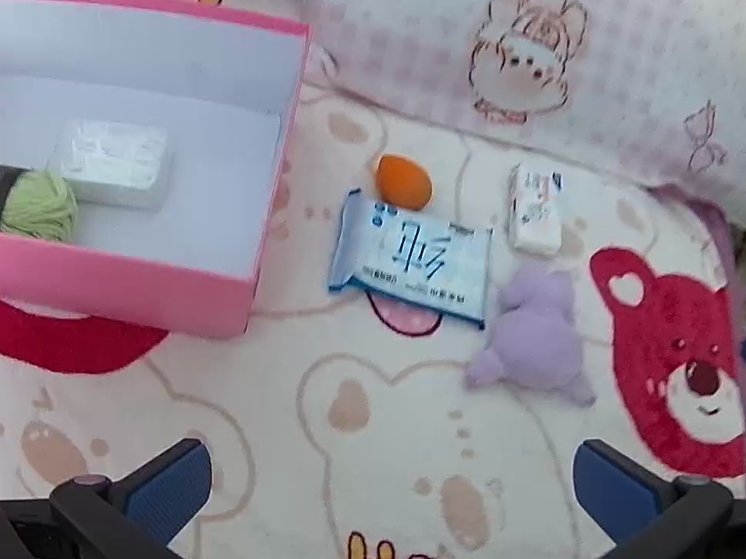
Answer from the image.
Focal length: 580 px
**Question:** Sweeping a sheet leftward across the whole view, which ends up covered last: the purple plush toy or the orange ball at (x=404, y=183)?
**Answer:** the orange ball

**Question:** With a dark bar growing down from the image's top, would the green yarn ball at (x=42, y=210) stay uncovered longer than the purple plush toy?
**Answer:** no

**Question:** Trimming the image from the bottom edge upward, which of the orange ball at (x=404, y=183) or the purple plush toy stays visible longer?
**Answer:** the orange ball

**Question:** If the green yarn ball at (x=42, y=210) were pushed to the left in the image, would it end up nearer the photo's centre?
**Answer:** no

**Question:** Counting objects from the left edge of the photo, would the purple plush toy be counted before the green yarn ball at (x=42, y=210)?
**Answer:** no

